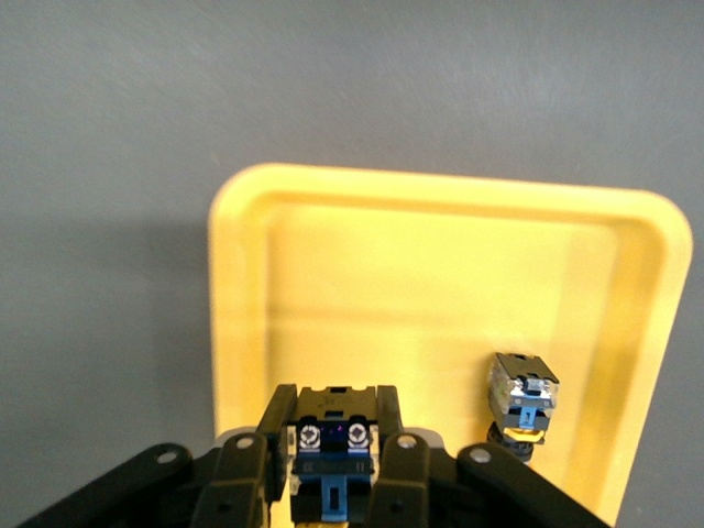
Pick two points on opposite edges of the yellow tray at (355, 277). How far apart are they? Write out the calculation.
True size ≈ 26.9 cm
Edges: (210, 261), (659, 364)
Apparent size = √((659 − 210)² + (364 − 261)²) = 461 px
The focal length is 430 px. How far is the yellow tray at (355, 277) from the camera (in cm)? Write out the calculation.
Depth = focal length × true size / apparent size = 430 × 26.9 / 461 = 25.1 cm
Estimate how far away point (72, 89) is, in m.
0.245
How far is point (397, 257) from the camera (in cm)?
26.6
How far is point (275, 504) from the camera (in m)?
0.196
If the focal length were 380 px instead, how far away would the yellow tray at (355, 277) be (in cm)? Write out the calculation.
Depth = focal length × true size / apparent size = 380 × 26.9 / 461 = 22.2 cm
